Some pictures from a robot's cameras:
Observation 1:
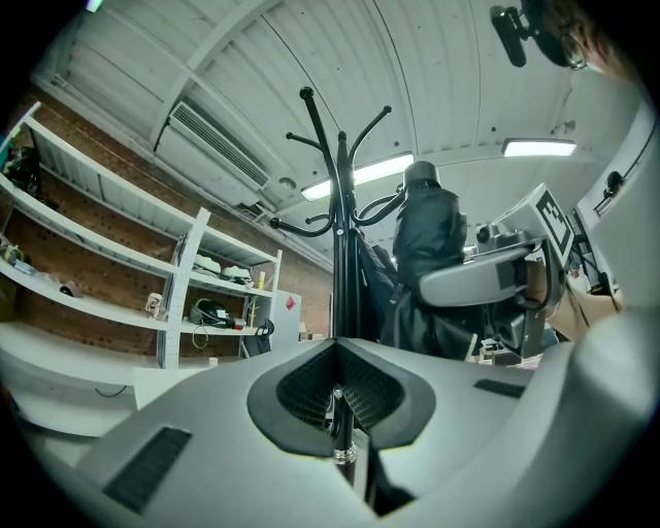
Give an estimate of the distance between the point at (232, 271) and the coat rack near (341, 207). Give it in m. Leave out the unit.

1.5

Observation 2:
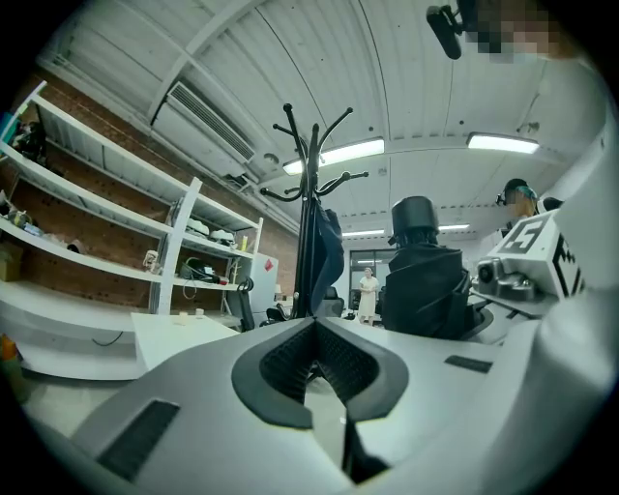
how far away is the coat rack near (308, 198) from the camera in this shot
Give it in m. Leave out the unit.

0.4

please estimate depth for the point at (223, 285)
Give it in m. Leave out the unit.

1.4

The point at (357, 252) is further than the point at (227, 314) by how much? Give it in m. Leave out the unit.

3.2

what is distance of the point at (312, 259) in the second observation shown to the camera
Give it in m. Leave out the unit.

0.3

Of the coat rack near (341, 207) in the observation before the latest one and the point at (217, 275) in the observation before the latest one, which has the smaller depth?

coat rack near (341, 207) in the observation before the latest one

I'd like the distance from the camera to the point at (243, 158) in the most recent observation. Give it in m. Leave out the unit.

1.6

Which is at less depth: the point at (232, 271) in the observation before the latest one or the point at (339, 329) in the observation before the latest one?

point at (339, 329) in the observation before the latest one

